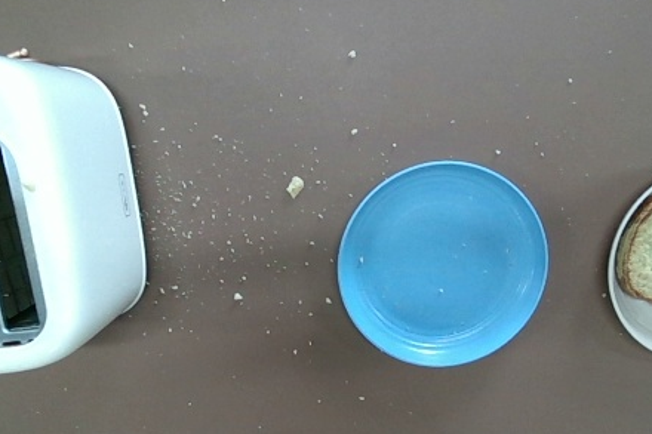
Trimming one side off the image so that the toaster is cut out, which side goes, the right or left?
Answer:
left
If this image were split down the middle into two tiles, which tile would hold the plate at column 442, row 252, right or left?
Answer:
right
